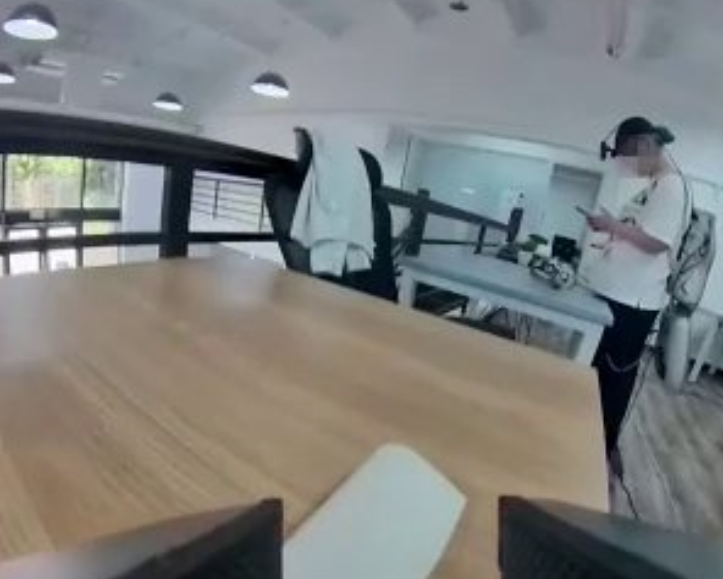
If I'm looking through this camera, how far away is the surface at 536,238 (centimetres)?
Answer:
Around 266.9 cm.
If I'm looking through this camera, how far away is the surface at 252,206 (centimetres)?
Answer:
Around 595.0 cm.
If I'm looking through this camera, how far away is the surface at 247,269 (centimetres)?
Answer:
Around 74.1 cm.
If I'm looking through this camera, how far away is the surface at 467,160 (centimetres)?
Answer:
Around 498.7 cm.
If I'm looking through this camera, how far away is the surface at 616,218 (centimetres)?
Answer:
Around 135.1 cm.
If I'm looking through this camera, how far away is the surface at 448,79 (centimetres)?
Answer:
Around 426.0 cm.
